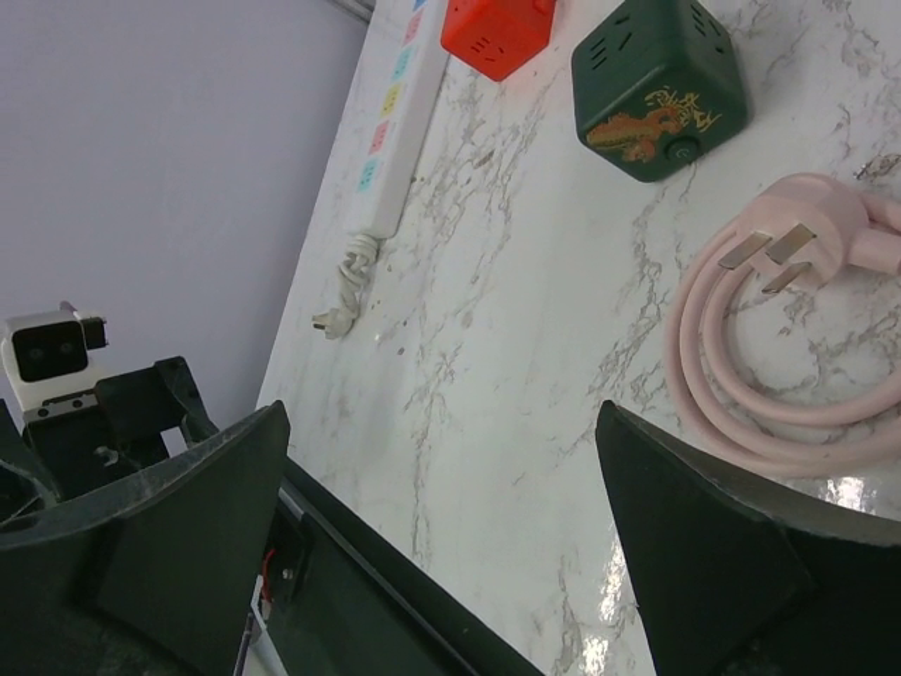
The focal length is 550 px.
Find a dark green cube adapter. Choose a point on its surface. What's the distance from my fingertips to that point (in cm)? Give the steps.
Where the fingertips would meet: at (440, 416), depth ≈ 14.9 cm
Dark green cube adapter: at (658, 90), depth ≈ 22.3 cm
Ahead = object depth - fingertip depth = 22.3 - 14.9 = 7.4 cm
Right of the fingertips ≈ 8.8 cm
Down from the fingertips ≈ -12.2 cm
Total distance = √(ahead² + right² + down²) = √(7.4² + 8.8² + (-12.2)²) = 16.8 cm
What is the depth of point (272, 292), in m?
0.866
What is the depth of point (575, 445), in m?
0.275
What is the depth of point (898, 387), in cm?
16.5
